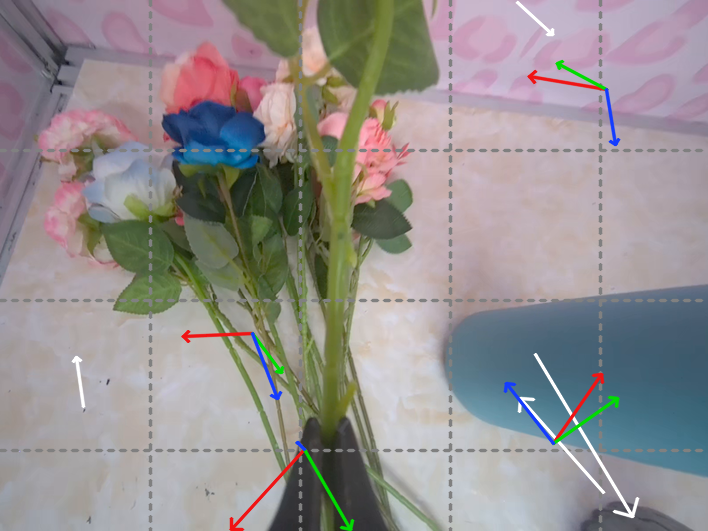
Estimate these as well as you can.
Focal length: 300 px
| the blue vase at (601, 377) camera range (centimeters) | 15.7 |
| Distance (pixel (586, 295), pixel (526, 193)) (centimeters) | 12.3 |
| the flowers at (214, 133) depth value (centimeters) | 21.4 |
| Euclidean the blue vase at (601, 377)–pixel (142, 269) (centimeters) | 31.8 |
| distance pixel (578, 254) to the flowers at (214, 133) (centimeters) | 39.7 |
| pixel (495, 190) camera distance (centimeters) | 37.2 |
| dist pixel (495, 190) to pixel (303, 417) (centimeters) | 31.9 |
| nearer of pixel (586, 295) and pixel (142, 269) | pixel (142, 269) |
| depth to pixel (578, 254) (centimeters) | 36.5 |
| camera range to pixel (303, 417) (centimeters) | 26.7 |
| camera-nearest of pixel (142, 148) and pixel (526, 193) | pixel (142, 148) |
